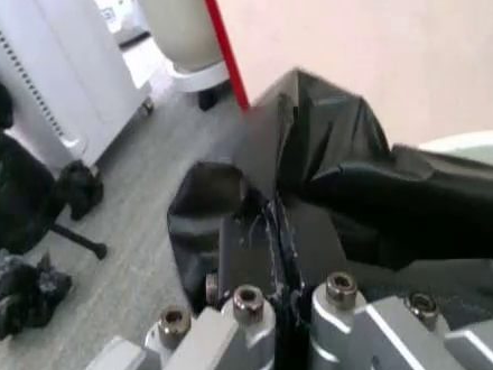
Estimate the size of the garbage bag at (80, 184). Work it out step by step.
Real span: about 11.1 cm
Edges: (63, 201), (92, 175)
Span in the image = sqrt((92 - 63)^2 + (201 - 175)^2) = 39 px
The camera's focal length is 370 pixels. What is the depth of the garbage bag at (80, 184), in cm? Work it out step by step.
Depth = focal length * real span / span in the image = 370 * 11.1 / 39 = 105.3 cm
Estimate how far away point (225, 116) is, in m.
1.085
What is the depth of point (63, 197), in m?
1.074
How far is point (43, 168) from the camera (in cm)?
114.2
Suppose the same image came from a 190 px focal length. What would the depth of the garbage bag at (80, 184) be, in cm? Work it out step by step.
Depth = focal length * real span / span in the image = 190 * 11.1 / 39 = 54.1 cm
